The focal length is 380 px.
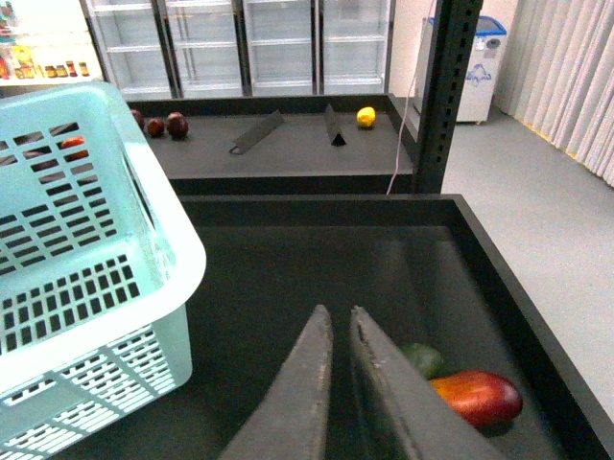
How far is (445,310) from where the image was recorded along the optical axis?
2.129ft

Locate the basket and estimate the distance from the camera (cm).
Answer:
(87, 241), 44.9 cm

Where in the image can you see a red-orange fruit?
[477, 395]

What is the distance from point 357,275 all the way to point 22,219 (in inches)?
20.74

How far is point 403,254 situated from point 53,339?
26.70 inches

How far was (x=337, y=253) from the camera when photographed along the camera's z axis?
2.590 feet

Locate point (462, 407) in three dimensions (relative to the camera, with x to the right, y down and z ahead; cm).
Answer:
(18.8, 20.9, 45.7)

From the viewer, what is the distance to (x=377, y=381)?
7.5cm

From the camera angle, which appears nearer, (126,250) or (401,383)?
(401,383)

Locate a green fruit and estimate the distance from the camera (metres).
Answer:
(421,359), 0.510 metres

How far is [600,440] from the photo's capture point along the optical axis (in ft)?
1.302

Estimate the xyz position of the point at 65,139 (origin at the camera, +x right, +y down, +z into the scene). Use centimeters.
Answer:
(-23.6, -9.3, 36.9)

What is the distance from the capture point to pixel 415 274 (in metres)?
0.728

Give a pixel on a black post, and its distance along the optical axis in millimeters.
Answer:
(446, 96), 732 millimeters

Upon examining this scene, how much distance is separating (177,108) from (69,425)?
1.452m

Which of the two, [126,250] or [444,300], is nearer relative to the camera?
[126,250]

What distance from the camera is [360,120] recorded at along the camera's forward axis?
1.374 meters

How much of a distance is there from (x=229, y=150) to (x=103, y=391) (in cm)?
105.3

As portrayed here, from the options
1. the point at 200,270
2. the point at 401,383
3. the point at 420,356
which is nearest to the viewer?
the point at 401,383

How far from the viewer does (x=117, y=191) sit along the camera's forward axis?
16.49 inches

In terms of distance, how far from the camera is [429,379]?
50.7 cm

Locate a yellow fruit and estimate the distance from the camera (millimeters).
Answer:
[365, 117], 1361 millimeters
